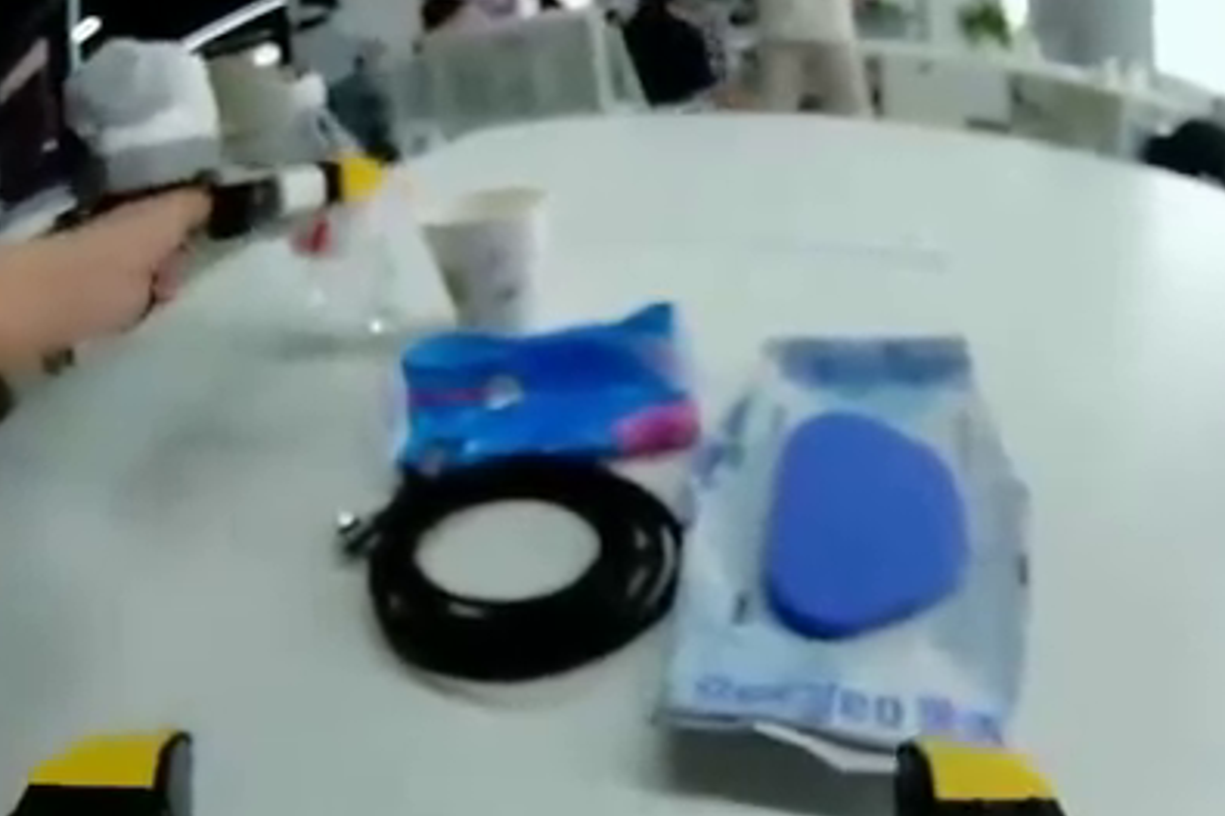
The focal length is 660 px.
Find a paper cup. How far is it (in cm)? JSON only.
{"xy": [482, 237], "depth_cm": 32.6}
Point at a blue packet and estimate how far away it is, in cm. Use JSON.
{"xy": [600, 386], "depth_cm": 29.5}
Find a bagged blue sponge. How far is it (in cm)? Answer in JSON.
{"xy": [866, 522], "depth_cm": 20.6}
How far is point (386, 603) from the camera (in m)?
0.221
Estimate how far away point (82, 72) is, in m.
0.205
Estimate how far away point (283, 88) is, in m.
0.325
